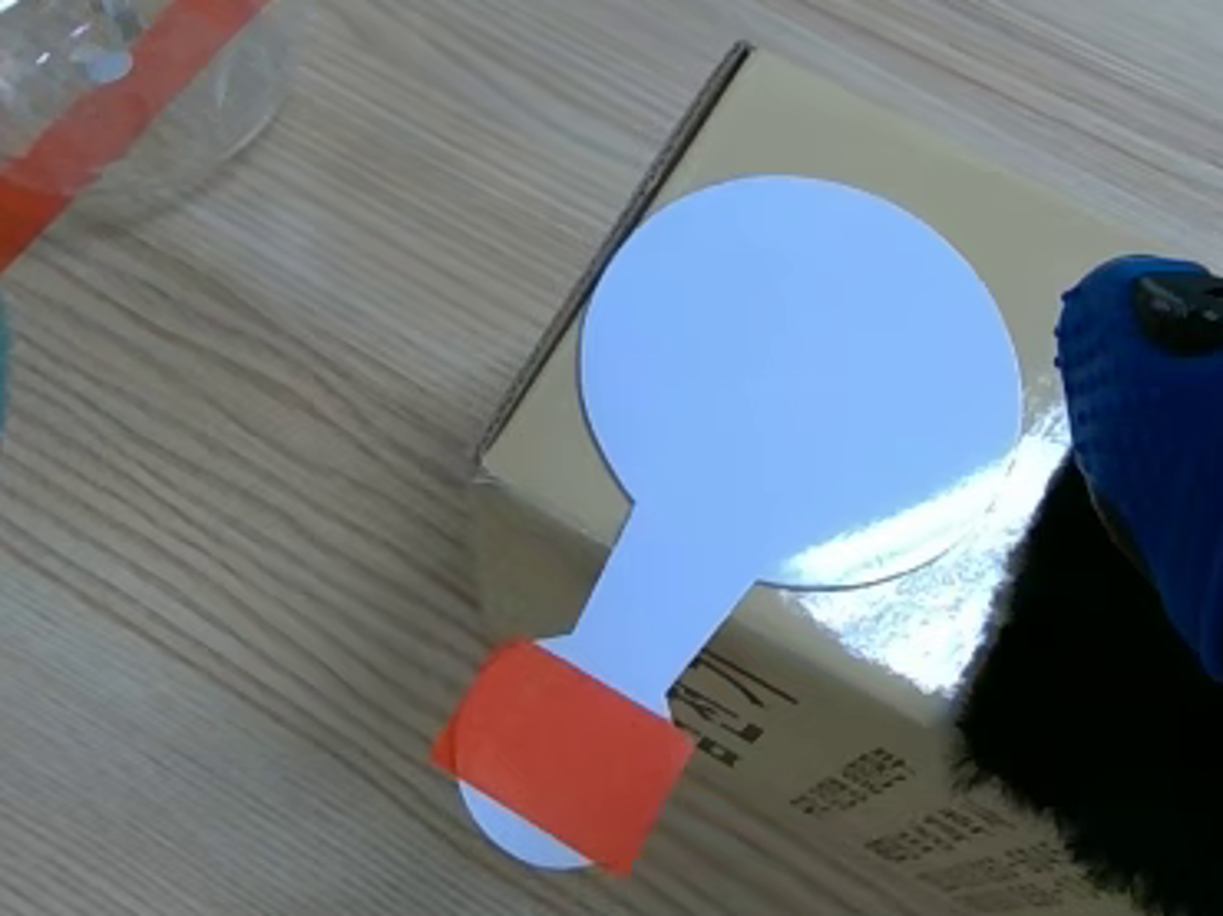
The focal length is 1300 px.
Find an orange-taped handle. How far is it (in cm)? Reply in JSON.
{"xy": [570, 755], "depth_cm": 17.1}
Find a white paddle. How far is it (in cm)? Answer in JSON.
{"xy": [798, 381], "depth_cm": 20.1}
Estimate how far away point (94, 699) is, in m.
0.27
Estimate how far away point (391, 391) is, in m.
0.31
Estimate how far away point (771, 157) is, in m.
0.22
